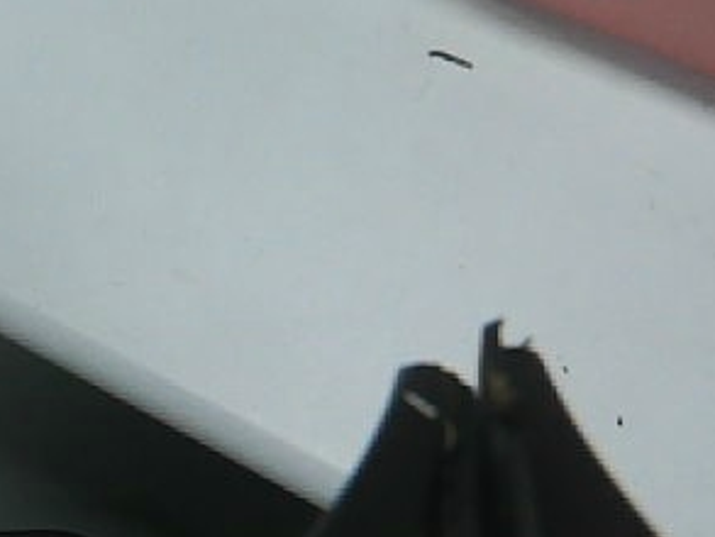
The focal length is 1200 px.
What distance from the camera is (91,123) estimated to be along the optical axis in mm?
389

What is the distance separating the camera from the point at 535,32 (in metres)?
0.38

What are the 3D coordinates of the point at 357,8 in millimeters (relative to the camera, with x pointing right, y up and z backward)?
(0, 86, -393)

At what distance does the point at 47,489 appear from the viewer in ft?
3.82

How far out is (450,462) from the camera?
0.309 ft

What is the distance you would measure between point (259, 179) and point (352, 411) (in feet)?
0.26

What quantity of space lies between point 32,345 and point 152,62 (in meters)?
0.10

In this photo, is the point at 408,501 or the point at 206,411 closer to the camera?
the point at 408,501

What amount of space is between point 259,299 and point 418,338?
0.161 feet

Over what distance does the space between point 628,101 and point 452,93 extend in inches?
2.20

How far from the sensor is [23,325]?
0.37m

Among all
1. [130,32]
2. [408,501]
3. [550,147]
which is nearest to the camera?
[408,501]

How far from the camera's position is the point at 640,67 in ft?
1.23

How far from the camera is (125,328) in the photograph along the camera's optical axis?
0.37 m

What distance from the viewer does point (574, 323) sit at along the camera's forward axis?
35.2 cm

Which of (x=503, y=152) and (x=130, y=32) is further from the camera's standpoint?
(x=130, y=32)

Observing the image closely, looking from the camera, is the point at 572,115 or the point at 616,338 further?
the point at 572,115

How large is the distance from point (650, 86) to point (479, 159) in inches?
2.36

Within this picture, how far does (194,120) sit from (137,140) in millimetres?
18

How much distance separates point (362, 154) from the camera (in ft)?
1.23

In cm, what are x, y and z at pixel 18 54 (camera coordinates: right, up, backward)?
(-11.1, 7.0, -40.0)

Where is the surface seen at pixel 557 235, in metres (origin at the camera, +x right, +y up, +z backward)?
(0.060, 0.010, -0.361)

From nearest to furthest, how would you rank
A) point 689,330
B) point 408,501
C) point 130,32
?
point 408,501
point 689,330
point 130,32
